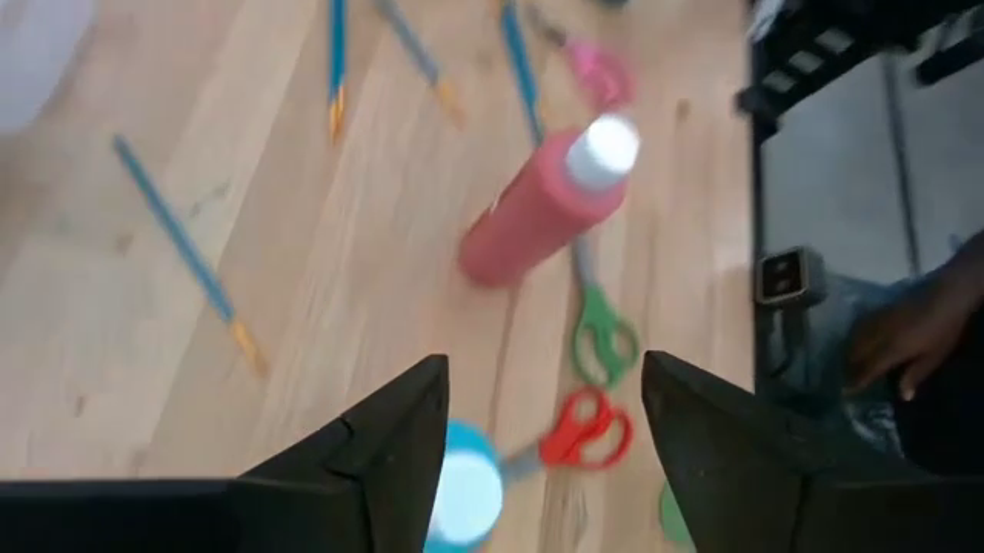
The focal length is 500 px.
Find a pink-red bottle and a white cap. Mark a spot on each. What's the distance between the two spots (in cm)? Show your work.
Pink-red bottle: pixel (565, 192), depth ≈ 23.6 cm
White cap: pixel (603, 152), depth ≈ 22.0 cm
Offset in the image plane ≈ 2.1 cm
Depth offset = 23.6 - 22.0 = 1.6 cm
Total distance = √(offset in the image plane² + depth offset²) = √(2.1² + 1.6²) = 2.6 cm
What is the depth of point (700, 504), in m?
0.082
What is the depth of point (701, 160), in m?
0.480
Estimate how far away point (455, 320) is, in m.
0.346
